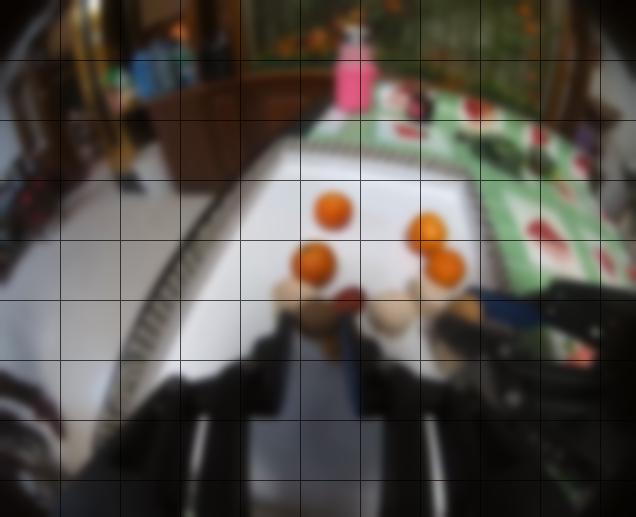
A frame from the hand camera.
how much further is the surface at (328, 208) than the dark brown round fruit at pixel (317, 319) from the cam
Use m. The surface at (328, 208) sits 0.082 metres further back.
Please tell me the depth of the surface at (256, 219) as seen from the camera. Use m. The camera is 0.222 metres from the surface at (256, 219).
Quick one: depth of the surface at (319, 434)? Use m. Close to 0.113 metres.
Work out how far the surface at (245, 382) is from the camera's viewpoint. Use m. I'd say 0.070 metres.
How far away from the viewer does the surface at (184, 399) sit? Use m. The surface at (184, 399) sits about 0.060 metres away.
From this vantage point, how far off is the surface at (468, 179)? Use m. It's about 0.222 metres away.
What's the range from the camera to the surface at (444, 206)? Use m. Estimated at 0.233 metres.
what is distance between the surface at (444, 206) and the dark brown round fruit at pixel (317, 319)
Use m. It comes to 0.201 metres.
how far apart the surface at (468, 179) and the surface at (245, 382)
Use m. It comes to 0.276 metres.
